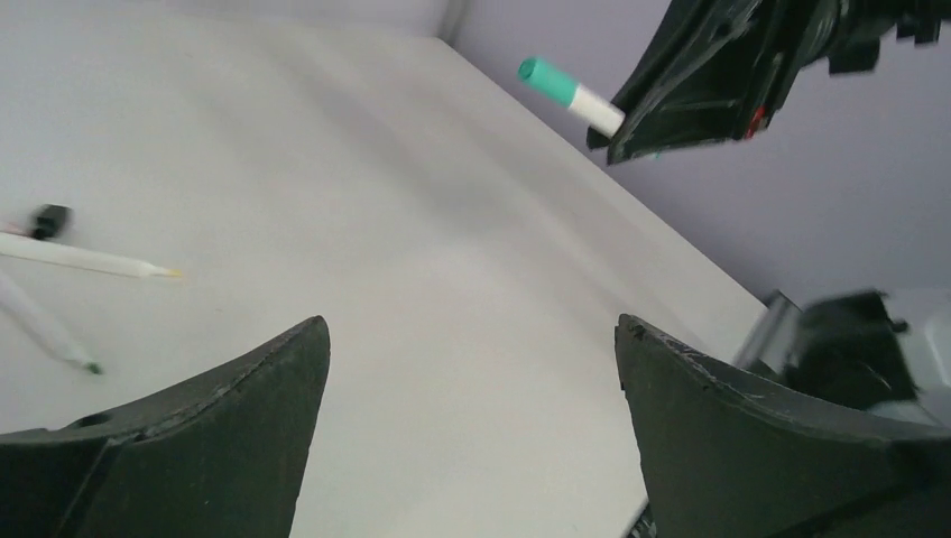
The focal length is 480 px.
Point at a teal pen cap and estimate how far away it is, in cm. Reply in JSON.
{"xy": [539, 73], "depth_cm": 21.1}
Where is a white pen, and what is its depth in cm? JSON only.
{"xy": [21, 247], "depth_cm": 28.3}
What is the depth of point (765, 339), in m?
0.579
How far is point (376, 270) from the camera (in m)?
0.399
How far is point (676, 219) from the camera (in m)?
0.746
